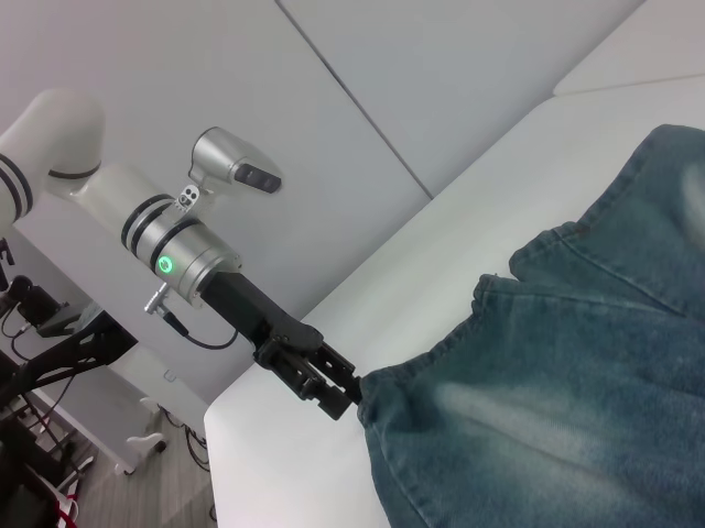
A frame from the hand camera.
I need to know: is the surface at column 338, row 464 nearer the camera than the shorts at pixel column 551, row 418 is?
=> no
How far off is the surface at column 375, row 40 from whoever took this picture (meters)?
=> 0.797 meters
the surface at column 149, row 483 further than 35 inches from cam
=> yes
